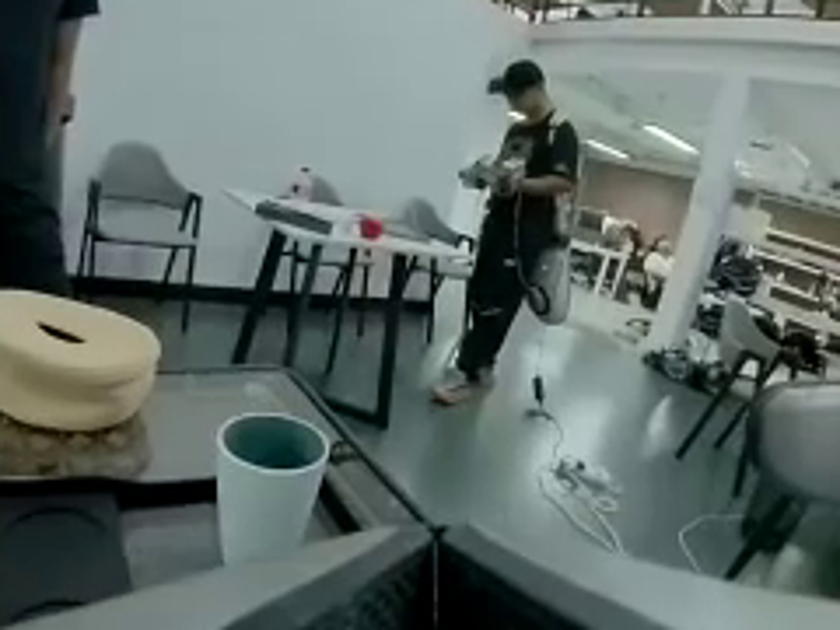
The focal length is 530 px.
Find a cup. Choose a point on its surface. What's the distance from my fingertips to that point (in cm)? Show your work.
Where the fingertips would meet: pixel (453, 519), depth ≈ 11.0 cm
Cup: pixel (264, 453), depth ≈ 39.6 cm
Forward = object depth − fingertip depth = 39.6 − 11.0 = 28.6 cm
Right of the fingertips ≈ -12.8 cm
Down from the fingertips ≈ 8.6 cm
Straight-line distance = √(forward² + right² + down²) = √(28.6² + (-12.8)² + 8.6²) = 32.5 cm
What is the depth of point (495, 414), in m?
2.356
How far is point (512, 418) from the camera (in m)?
2.384
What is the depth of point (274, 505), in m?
0.348
